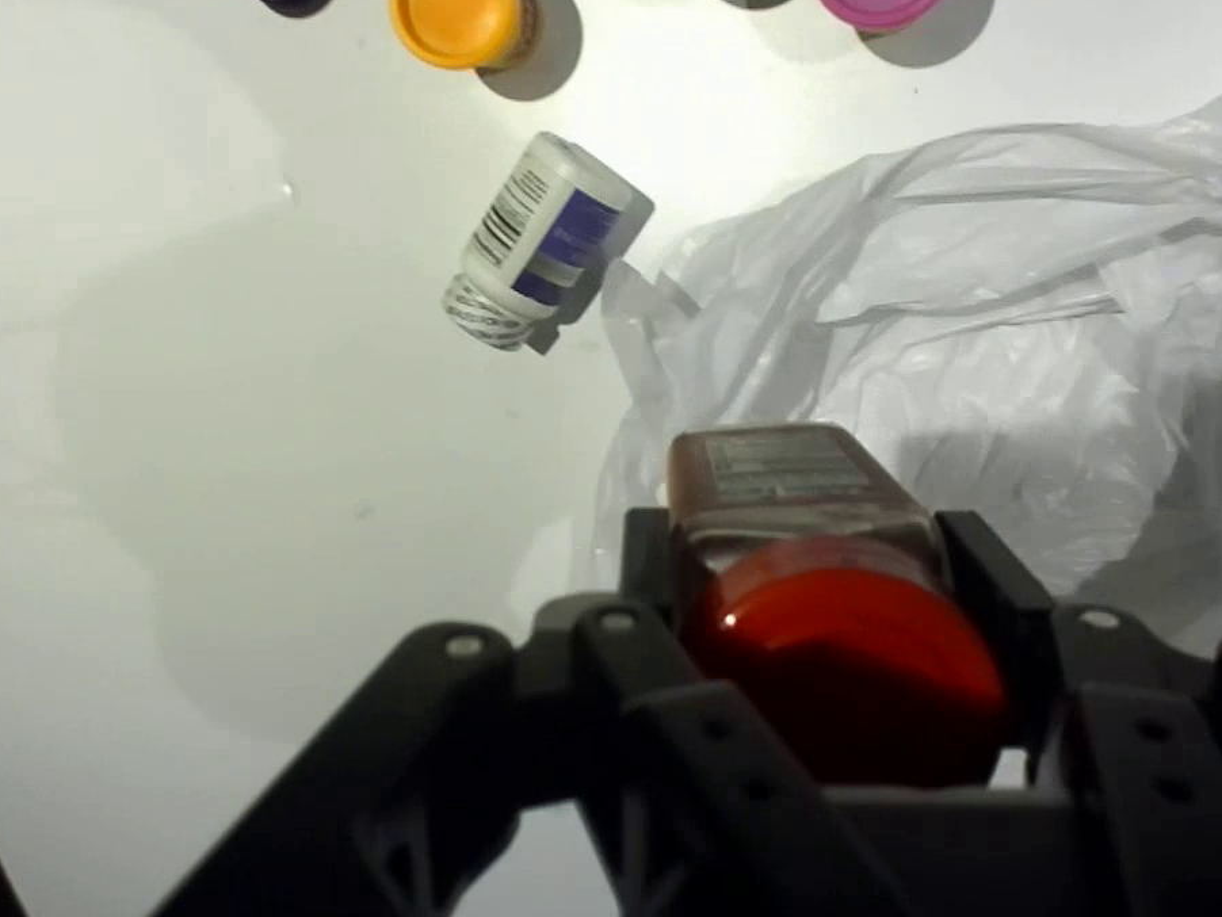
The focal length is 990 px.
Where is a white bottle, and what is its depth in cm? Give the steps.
Location: (561, 201)
Opposite edges: (474, 335), (590, 156)
Size in pixels = √((590 − 474)² + (335 − 156)²) = 213 px
Real size ≈ 8.6 cm
Distance = focal length × real size ÷ size in pixels = 990 × 8.6 ÷ 213 = 40.0 cm
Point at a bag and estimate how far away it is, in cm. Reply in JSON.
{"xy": [1110, 318], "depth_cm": 37.1}
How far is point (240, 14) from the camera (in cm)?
45.9
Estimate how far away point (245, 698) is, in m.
0.545
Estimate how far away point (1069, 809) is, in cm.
9.5
